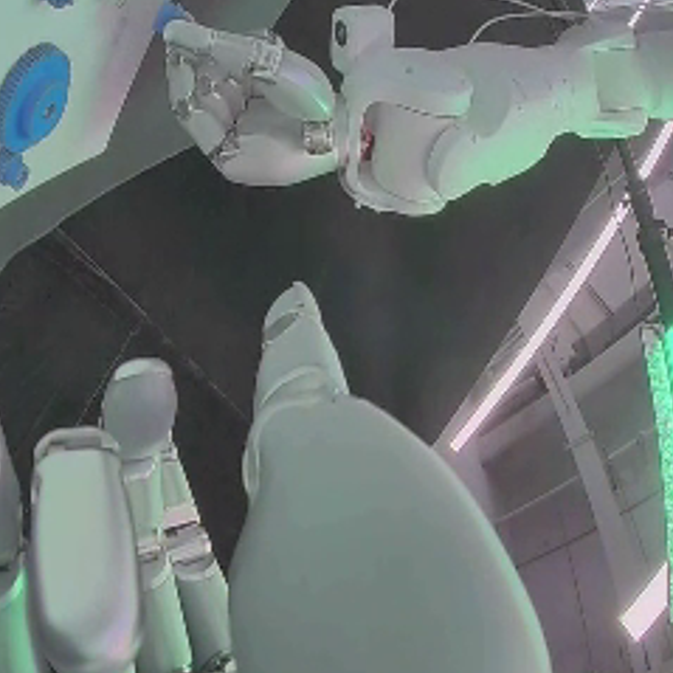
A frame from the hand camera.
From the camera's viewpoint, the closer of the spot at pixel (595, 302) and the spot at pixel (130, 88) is the spot at pixel (130, 88).
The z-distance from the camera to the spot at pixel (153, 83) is 36.6cm.
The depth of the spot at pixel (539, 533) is 256.1cm.
